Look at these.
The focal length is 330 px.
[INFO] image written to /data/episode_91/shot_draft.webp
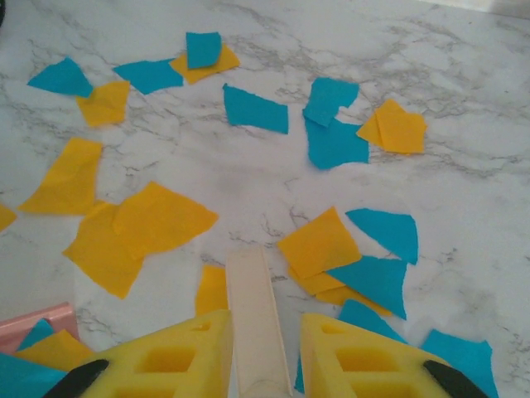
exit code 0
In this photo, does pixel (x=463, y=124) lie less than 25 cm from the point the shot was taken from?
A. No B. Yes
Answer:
A
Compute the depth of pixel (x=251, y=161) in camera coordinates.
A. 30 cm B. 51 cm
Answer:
A
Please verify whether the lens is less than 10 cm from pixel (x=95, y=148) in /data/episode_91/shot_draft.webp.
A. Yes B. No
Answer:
B
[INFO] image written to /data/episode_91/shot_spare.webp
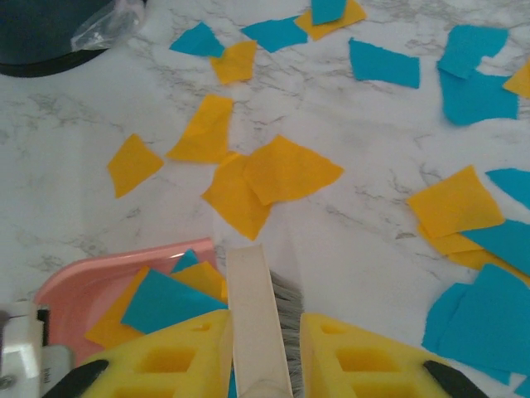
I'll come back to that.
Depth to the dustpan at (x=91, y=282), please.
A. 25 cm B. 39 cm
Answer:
A
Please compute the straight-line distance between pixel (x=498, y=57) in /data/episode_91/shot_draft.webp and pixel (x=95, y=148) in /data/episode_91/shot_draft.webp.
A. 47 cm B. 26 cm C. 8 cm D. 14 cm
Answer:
A
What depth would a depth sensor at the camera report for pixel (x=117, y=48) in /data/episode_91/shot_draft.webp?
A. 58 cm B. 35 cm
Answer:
B
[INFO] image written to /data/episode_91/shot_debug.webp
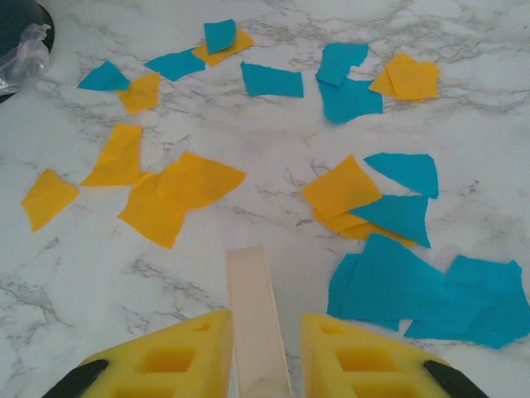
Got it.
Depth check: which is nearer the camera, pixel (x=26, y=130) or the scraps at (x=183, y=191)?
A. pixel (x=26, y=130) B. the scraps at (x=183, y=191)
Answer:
B
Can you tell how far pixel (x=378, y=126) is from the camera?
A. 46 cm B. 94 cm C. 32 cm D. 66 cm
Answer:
C
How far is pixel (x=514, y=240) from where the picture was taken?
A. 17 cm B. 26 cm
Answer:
B
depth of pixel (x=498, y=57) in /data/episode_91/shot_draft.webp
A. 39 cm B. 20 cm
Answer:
A
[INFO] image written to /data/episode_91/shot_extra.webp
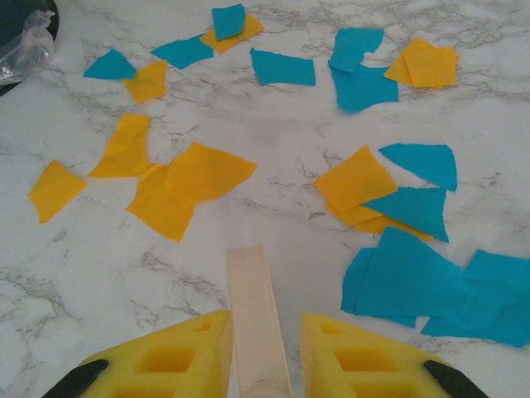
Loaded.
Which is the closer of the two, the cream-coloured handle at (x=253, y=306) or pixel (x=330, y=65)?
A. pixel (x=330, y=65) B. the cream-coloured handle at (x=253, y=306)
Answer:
B
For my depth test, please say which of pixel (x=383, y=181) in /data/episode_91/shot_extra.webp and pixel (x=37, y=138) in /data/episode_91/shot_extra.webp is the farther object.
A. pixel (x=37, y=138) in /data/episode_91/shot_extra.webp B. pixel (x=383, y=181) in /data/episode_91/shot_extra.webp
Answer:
A
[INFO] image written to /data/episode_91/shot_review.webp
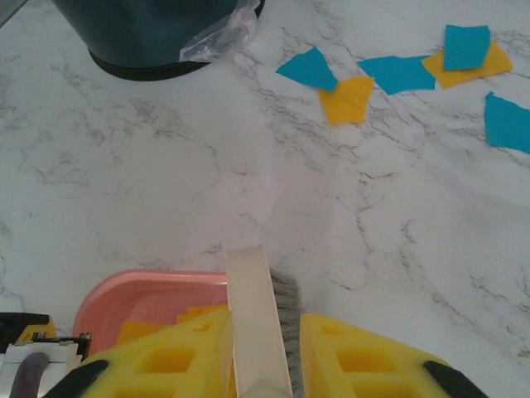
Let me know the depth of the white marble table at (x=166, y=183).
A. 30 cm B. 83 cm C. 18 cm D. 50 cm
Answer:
A
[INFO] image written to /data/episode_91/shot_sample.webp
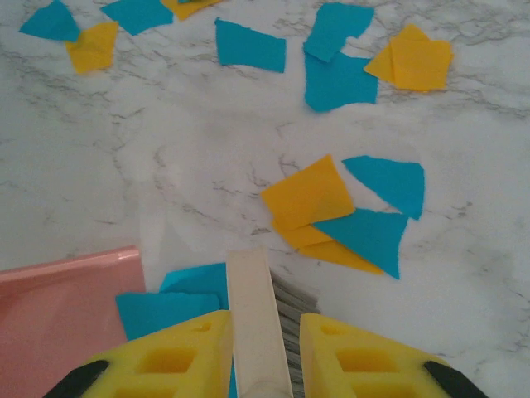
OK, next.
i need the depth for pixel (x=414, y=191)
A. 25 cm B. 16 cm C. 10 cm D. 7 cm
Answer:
A
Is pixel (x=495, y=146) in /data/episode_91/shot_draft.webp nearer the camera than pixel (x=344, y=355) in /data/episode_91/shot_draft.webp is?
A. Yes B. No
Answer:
B
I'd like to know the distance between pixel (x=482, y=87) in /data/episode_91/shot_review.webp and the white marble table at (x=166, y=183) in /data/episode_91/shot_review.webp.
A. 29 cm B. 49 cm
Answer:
A
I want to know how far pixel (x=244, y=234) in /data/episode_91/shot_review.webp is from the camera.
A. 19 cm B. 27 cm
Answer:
B
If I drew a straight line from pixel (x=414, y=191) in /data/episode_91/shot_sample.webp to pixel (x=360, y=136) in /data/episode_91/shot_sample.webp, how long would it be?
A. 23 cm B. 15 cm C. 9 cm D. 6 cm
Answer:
D
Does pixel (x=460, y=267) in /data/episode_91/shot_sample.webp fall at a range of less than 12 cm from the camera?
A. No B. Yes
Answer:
A
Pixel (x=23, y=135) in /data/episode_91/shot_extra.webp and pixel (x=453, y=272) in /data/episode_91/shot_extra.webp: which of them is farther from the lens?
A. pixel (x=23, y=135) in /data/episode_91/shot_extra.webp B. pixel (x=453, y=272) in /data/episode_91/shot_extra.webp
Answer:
A
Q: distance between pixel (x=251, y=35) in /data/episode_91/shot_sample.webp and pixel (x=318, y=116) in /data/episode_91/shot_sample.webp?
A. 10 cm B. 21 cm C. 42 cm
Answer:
A
